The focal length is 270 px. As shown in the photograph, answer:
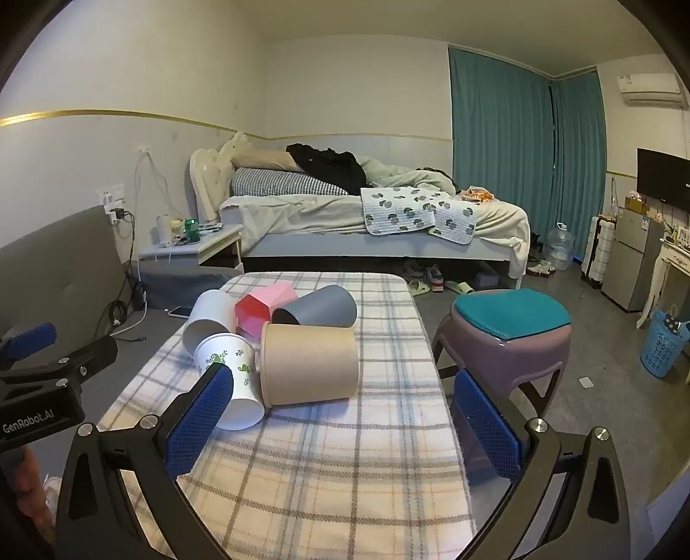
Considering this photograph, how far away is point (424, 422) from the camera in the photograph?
0.769 feet

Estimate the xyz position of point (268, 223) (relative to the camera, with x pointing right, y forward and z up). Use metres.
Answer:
(-0.450, 1.494, 0.389)

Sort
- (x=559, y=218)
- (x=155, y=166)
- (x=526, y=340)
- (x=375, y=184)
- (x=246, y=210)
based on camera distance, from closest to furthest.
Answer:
(x=526, y=340) → (x=155, y=166) → (x=246, y=210) → (x=375, y=184) → (x=559, y=218)

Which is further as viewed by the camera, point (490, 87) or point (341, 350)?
point (490, 87)

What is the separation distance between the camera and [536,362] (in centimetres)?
41.9

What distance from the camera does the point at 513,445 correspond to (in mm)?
54

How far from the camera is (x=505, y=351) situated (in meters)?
0.421

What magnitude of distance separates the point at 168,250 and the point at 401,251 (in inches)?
48.36

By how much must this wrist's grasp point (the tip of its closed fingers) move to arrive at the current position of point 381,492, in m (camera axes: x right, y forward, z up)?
(0.028, 0.038, -0.127)

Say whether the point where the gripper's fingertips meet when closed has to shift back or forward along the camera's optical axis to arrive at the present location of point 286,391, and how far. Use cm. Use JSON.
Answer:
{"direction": "forward", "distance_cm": 9.6}

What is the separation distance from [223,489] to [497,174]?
3.513 meters

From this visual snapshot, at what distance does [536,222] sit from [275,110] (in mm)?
3528

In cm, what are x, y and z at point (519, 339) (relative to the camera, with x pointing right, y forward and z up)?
(33.7, 42.7, -9.5)

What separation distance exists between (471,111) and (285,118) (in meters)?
2.153

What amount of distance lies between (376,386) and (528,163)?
361.7 centimetres

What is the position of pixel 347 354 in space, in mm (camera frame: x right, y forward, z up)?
(3, 239, -59)

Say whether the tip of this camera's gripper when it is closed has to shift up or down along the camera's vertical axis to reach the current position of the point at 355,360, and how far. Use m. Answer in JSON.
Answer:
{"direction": "down", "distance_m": 0.029}

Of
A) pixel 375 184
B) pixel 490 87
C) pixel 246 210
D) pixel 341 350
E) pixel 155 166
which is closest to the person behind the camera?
pixel 341 350

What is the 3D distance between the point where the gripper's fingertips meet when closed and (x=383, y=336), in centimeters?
25.6

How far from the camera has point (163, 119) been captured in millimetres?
993

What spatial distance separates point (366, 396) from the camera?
10.75 inches

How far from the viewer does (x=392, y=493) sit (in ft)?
0.545

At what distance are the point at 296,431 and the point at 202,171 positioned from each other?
5.362 feet

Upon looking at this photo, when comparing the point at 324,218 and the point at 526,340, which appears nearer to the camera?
the point at 526,340

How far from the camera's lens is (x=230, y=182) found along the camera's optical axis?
64.47 inches

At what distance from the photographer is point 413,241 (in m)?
1.474

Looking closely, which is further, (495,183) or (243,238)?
(495,183)
